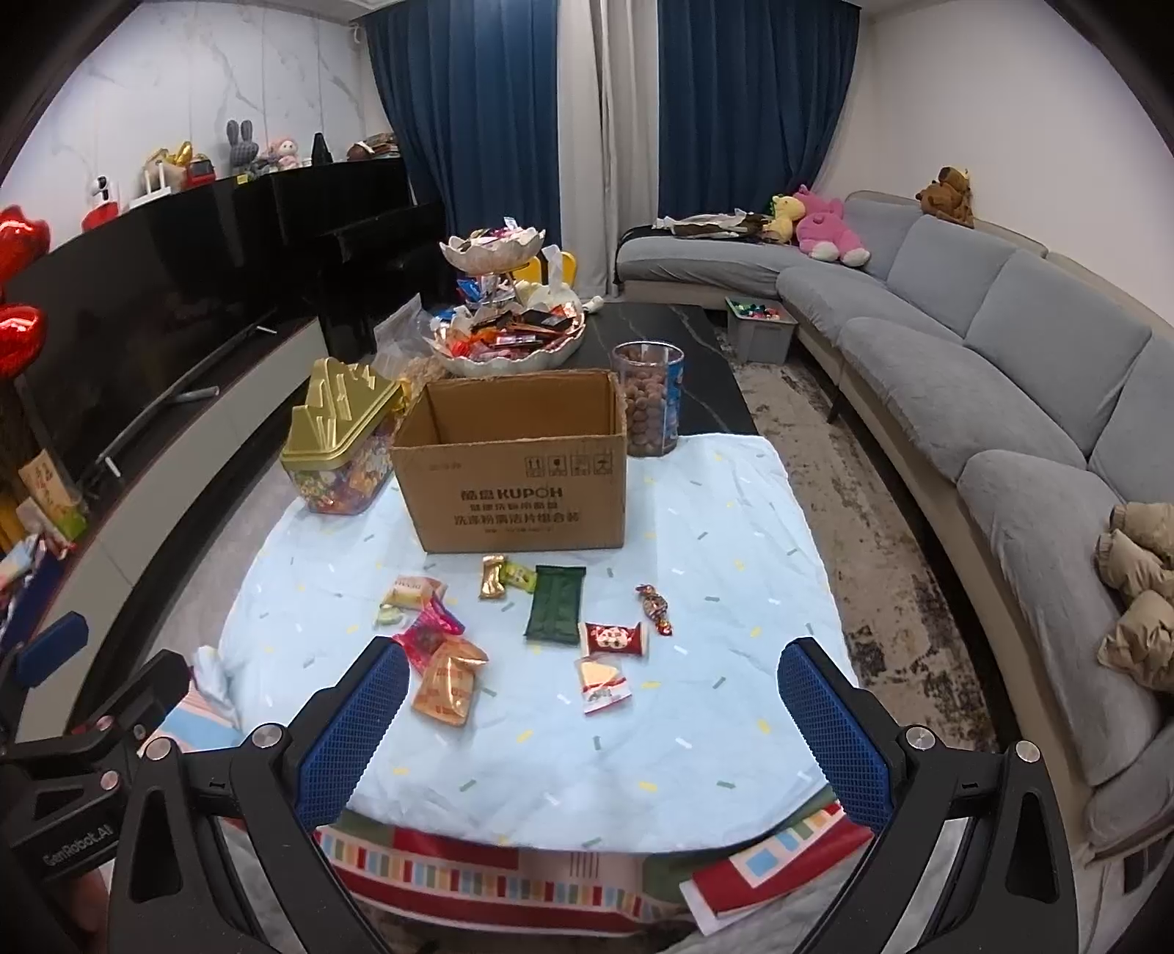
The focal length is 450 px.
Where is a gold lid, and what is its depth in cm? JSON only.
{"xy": [348, 398], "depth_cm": 54.1}
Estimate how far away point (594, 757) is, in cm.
33.0
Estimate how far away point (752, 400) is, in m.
1.561
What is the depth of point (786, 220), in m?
2.045
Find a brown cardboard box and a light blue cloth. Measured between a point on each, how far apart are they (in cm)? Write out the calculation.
Brown cardboard box: pixel (503, 465), depth ≈ 42.1 cm
Light blue cloth: pixel (703, 759), depth ≈ 32.2 cm
Offset in the image plane ≈ 30.2 cm
Depth offset = 42.1 - 32.2 = 9.9 cm
Total distance = √(offset in the image plane² + depth offset²) = √(30.2² + 9.9²) = 31.8 cm
